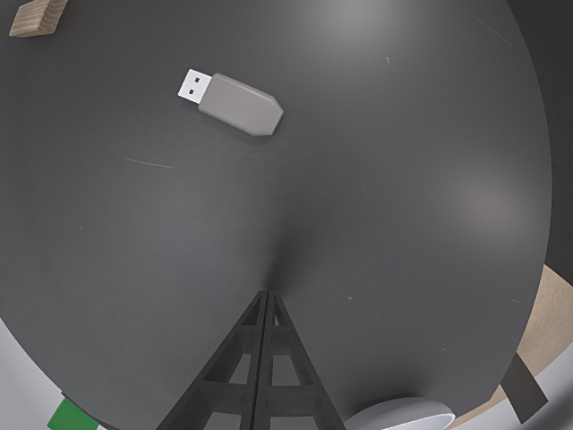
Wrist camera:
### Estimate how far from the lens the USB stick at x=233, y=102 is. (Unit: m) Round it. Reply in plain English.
The distance from the camera to the USB stick at x=233, y=102 is 0.08 m.

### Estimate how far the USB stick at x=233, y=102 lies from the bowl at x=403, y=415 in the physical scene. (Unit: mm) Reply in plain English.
The distance separating the bowl at x=403, y=415 and the USB stick at x=233, y=102 is roughly 229 mm.

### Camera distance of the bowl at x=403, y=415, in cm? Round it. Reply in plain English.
The bowl at x=403, y=415 has a depth from the camera of 12 cm.

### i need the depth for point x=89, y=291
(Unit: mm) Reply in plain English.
The z-distance from the camera to point x=89, y=291 is 132 mm.

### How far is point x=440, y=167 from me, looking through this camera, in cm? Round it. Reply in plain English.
The z-distance from the camera to point x=440, y=167 is 9 cm.

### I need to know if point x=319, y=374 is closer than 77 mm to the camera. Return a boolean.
False

